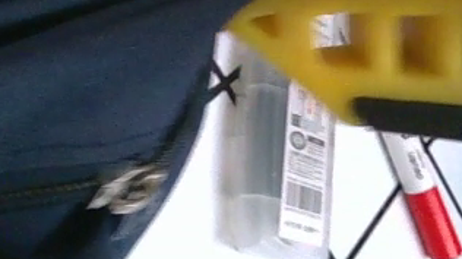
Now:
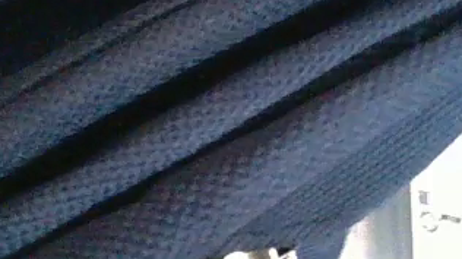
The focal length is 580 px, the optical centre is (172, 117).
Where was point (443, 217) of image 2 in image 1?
[310, 137]
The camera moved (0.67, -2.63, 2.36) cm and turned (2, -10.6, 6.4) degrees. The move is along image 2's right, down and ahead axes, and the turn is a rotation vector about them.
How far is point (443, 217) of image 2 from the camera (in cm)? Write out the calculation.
Same point in image 1: (310, 137)
Lens distortion: small
Corrected for the turn = (310, 137) rotated by (-2, 10.6, -6.4) degrees = (433, 136)
Disparity in y = 136 - 217 = -81 px
Pixels from centre = 136 - 117 = 19 px
Depth = (focal length * move down - pixels from centre * move ahead) / disparity = (580 * (-2.63) - 19 * 2.36) / (-81) = (-1525.4 - 44.84) / (-81) = -1570.24 / (-81) = 19.4 cm
